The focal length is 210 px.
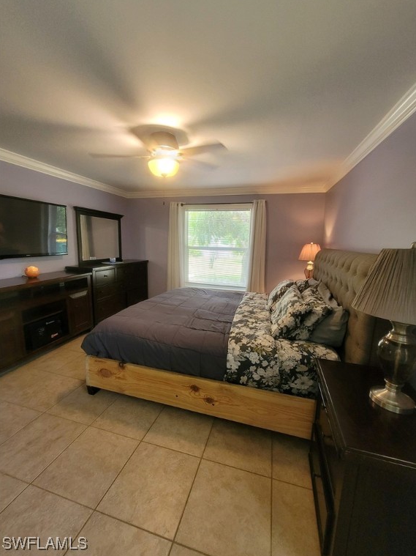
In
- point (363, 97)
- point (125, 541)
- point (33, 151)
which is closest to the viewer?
point (125, 541)

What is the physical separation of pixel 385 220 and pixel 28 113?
9.24ft

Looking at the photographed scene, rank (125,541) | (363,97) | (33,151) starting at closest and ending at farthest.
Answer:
1. (125,541)
2. (363,97)
3. (33,151)

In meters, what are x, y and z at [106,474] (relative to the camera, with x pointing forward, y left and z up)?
(1.30, 0.62, -1.19)

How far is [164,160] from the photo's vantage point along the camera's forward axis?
6.29ft

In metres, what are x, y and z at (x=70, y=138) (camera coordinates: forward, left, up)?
(2.02, 1.29, 1.31)

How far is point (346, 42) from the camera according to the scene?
1.01 metres

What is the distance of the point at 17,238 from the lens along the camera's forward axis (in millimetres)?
2452

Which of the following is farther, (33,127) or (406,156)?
(33,127)

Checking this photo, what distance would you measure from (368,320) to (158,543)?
1552 mm

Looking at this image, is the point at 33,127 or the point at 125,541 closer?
the point at 125,541

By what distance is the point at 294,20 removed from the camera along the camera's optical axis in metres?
0.91

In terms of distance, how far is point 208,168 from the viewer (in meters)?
2.74

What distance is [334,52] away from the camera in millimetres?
1059

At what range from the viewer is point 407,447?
757mm

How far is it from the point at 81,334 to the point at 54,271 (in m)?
0.98

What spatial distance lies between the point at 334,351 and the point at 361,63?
1.67 metres

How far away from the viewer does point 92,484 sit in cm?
124

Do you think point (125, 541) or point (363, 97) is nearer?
point (125, 541)

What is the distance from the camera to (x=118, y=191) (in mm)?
4017

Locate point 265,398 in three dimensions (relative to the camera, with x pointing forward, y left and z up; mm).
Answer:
(1475, -399, -834)

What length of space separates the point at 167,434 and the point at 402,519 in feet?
4.31

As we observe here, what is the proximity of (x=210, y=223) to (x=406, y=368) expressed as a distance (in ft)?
11.4
